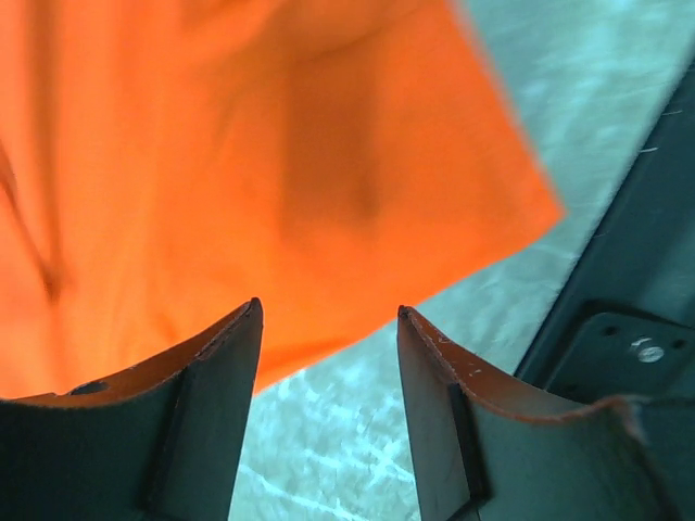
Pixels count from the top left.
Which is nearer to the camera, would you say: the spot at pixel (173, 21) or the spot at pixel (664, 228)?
The spot at pixel (173, 21) is nearer the lens.

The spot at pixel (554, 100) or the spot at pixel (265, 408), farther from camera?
The spot at pixel (265, 408) lies farther out.

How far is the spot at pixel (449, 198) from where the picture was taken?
It's 18.8 centimetres away.

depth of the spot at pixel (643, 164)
18.1 centimetres from the camera.

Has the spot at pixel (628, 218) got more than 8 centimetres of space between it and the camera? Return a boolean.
true

